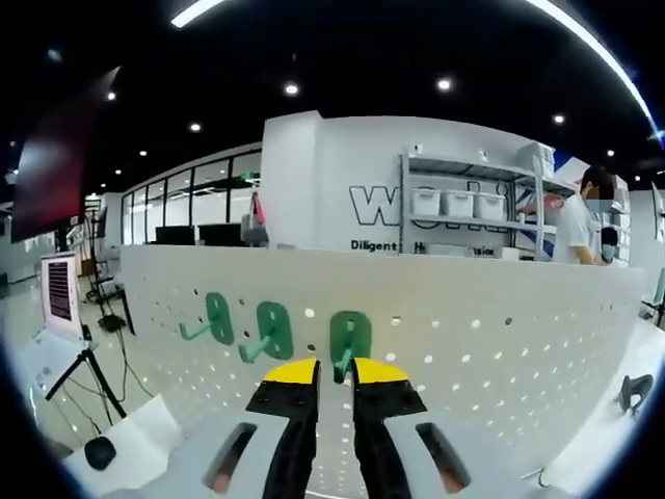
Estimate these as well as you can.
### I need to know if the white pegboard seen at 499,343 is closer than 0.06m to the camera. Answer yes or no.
No

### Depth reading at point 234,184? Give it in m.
3.31m

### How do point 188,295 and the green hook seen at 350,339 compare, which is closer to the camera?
The green hook seen at 350,339

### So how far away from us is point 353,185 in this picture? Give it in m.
2.47m

